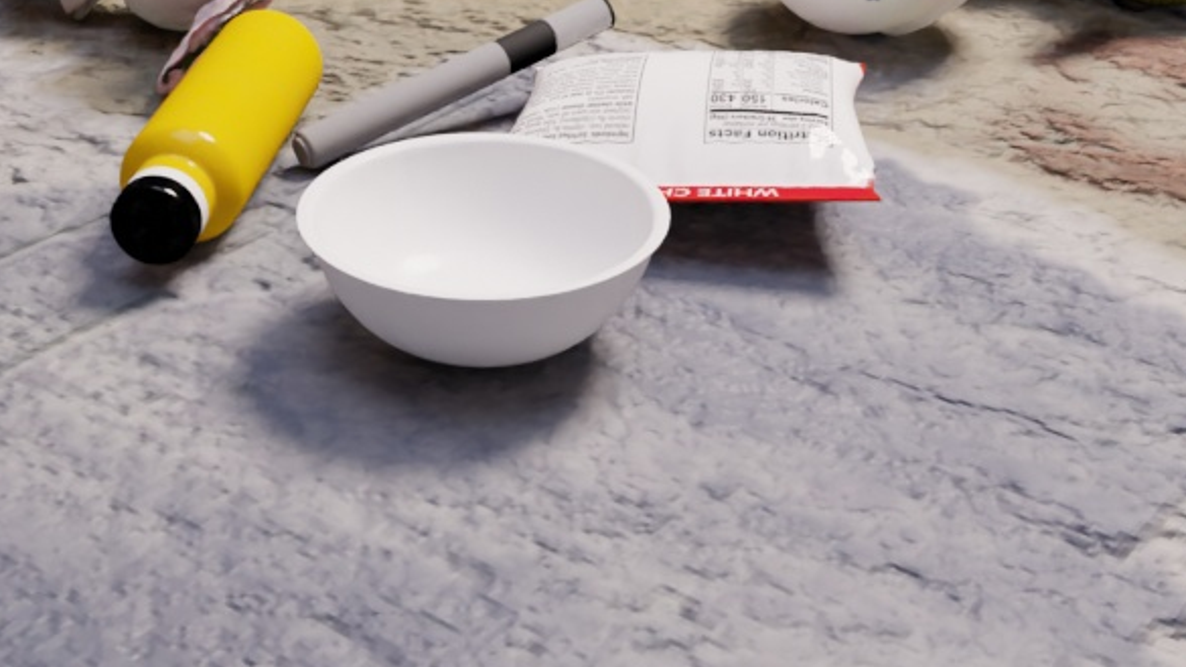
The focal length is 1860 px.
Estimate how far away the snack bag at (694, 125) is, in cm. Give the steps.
Edges: (510, 127), (860, 127)
True span ~ 12.5 cm
Span in the image = 860 - 510 = 350 px
Distance from the camera = focal length * true span / span in the image = 1860 * 12.5 / 350 = 66.4 cm
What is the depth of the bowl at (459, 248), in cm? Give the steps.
Edges: (295, 220), (670, 220)
True span ~ 11.3 cm
Span in the image = 670 - 295 = 375 px
Distance from the camera = focal length * true span / span in the image = 1860 * 11.3 / 375 = 56.0 cm
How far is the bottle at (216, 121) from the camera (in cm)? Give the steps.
Edges: (293, 17), (132, 258)
True span ~ 10.1 cm
Span in the image = sqrt((293 - 132)**2 + (258 - 17)**2) = 290 px
Distance from the camera = focal length * true span / span in the image = 1860 * 10.1 / 290 = 64.8 cm
